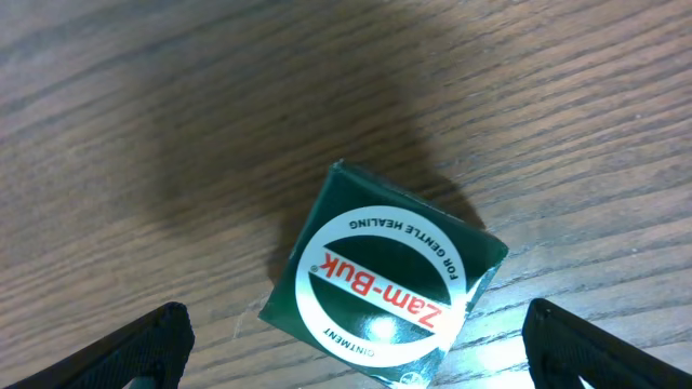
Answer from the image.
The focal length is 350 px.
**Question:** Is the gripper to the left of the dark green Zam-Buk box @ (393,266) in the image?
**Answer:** Yes.

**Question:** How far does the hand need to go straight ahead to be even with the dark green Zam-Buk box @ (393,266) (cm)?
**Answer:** Around 2.1 cm forward.

